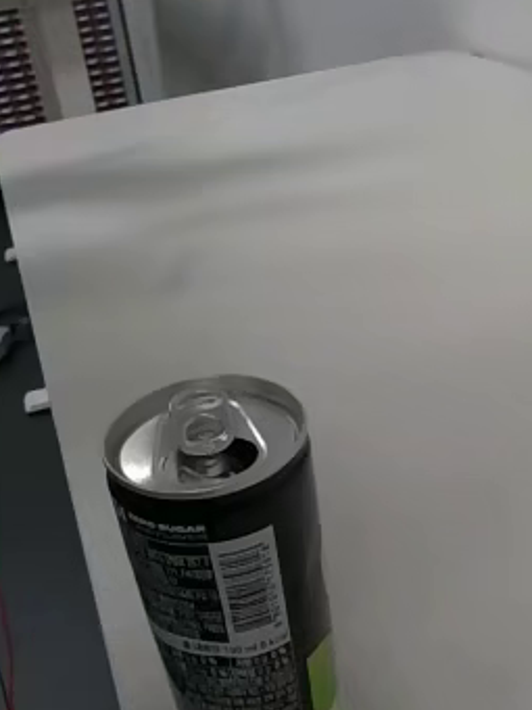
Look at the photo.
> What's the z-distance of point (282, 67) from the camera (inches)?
69.7 in.
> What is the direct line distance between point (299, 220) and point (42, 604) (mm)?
1090 mm.
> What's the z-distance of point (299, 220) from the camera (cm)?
62.9 cm.
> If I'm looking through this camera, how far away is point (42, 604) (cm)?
146.3 cm.
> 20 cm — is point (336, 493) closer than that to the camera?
No.
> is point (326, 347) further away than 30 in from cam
No.
